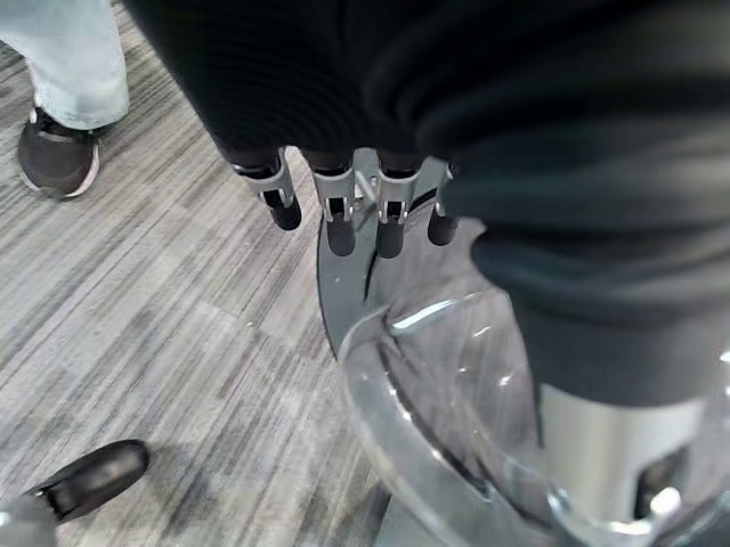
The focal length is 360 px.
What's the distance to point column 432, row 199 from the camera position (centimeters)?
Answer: 25.9 cm.
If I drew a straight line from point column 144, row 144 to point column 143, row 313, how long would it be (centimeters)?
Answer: 29.7 cm.
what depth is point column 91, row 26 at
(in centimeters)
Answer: 42.0 cm.
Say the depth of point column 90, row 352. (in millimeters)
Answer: 480 mm.
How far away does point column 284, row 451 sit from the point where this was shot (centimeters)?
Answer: 54.8 cm.
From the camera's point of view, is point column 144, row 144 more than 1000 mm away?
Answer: No.
